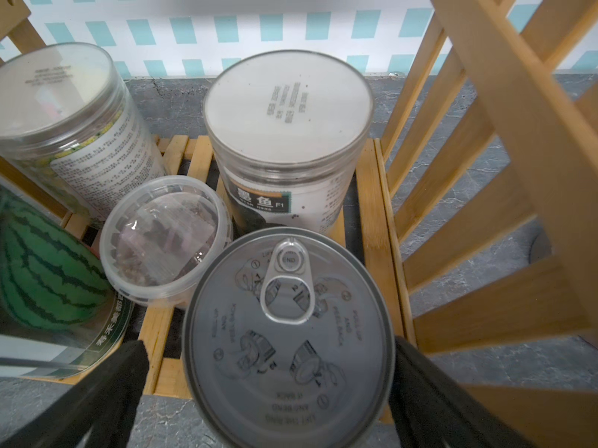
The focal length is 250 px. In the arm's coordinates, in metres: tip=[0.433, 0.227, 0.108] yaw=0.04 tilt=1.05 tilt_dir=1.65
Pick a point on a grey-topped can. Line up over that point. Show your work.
Grey-topped can: pixel (288, 330)
Spot straight below the gripper: (264, 360)
Offset right in the image ≈ 0.009 m
Offset up in the image ≈ 0.009 m
Image right, in the arm's axes = (cos(yaw), sin(yaw)) = (cos(0.04), sin(0.04)) = (0.999, 0.040)
Image up, in the arm's axes = (-sin(yaw), cos(yaw)) = (-0.040, 0.999)
Move = offset right × image right + offset up × image up = 0.009 × (0.999, 0.040) + 0.009 × (-0.040, 0.999) = (0.009, 0.009) m
Goal = tip + move = (0.433, 0.227) + (0.009, 0.009) = (0.442, 0.236) m
Distance to move = √(0.009² + 0.009²) = 0.013 m
Already lined up (within 0.02 m)? 0.013 < 0.02, so yes
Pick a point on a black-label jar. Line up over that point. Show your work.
Black-label jar: pixel (288, 100)
Spot straight below the gripper: (264, 360)
Offset right in the image ≈ 0.014 m
Offset up in the image ≈ 0.108 m
Image right, in the arm's axes = (cos(yaw), sin(yaw)) = (cos(0.04), sin(0.04)) = (0.999, 0.040)
Image up, in the arm's axes = (-sin(yaw), cos(yaw)) = (-0.040, 0.999)
Move = offset right × image right + offset up × image up = 0.014 × (0.999, 0.040) + 0.108 × (-0.040, 0.999) = (0.010, 0.108) m
Goal = tip + move = (0.433, 0.227) + (0.010, 0.108) = (0.443, 0.335) m
Distance to move = √(0.010² + 0.108²) = 0.108 m
Already lined up (within 0.02 m)? 0.108 ≥ 0.02, so no
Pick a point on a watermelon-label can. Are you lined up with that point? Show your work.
Watermelon-label can: pixel (6, 264)
Spot straight below the gripper: (264, 360)
Offset right in the image ≈ -0.099 m
Offset up in the image ≈ 0.029 m
Image right, in the arm's axes = (cos(yaw), sin(yaw)) = (cos(0.04), sin(0.04)) = (0.999, 0.040)
Image up, in the arm's axes = (-sin(yaw), cos(yaw)) = (-0.040, 0.999)
Move = offset right × image right + offset up × image up = -0.099 × (0.999, 0.040) + 0.029 × (-0.040, 0.999) = (-0.100, 0.025) m
Goal = tip + move = (0.433, 0.227) + (-0.100, 0.025) = (0.333, 0.252) m
Distance to move = √((-0.100)² + 0.025²) = 0.103 m
Lined up (within 0.02 m)? 0.103 ≥ 0.02, so no
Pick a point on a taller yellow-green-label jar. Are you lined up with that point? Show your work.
Taller yellow-green-label jar: pixel (42, 93)
Spot straight below the gripper: (264, 360)
Offset right in the image ≈ -0.129 m
Offset up in the image ≈ 0.126 m
Image right, in the arm's axes = (cos(yaw), sin(yaw)) = (cos(0.04), sin(0.04)) = (0.999, 0.040)
Image up, in the arm's axes = (-sin(yaw), cos(yaw)) = (-0.040, 0.999)
Move = offset right × image right + offset up × image up = -0.129 × (0.999, 0.040) + 0.126 × (-0.040, 0.999) = (-0.134, 0.121) m
Goal = tip + move = (0.433, 0.227) + (-0.134, 0.121) = (0.299, 0.348) m
Distance to move = √((-0.134)² + 0.121²) = 0.181 m
Lined up (within 0.02 m)? 0.181 ≥ 0.02, so no
